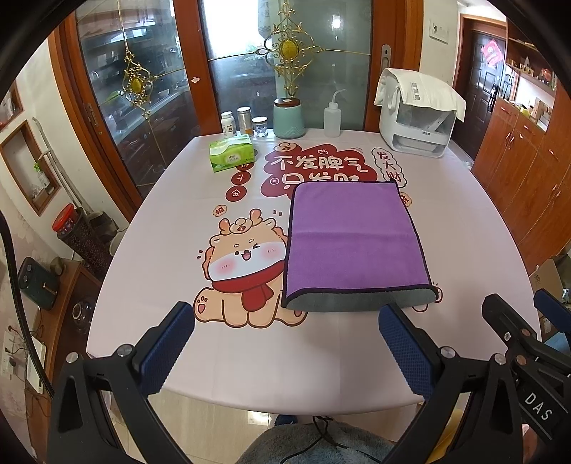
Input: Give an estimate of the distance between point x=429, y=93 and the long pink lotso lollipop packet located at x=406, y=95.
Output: I can't find the long pink lotso lollipop packet in this picture.
Input: Find a green tissue pack. Give the pixel, then the depth in millimeters.
Output: x=231, y=157, 606 mm
Input: depth from camera for the teal canister
Output: 661 mm.
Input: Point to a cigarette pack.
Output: I'd need a view that shows the cigarette pack, and this one doesn't.
Input: How far from the camera would you say the white appliance is?
Output: 552 mm.
